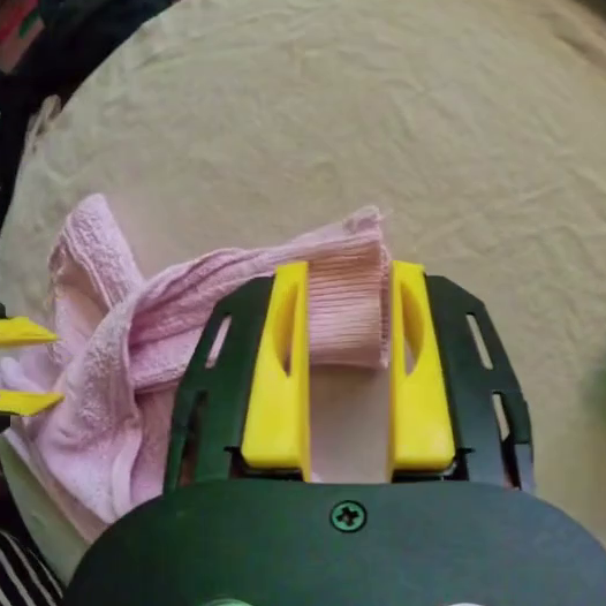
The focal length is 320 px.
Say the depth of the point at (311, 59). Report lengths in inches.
7.0
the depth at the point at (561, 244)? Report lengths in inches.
5.5
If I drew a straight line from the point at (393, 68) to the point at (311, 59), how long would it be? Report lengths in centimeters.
5.6
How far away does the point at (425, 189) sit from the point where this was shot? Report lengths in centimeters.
16.1
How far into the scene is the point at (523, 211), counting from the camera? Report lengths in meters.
0.146
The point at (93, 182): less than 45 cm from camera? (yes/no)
Yes.
